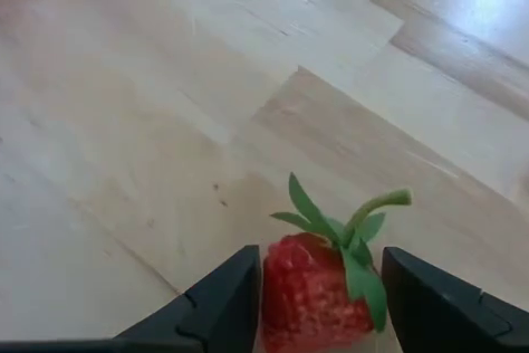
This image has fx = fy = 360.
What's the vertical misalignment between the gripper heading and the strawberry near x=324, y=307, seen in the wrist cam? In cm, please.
down by 0.6
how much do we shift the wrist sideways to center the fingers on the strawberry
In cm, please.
left by 0.3
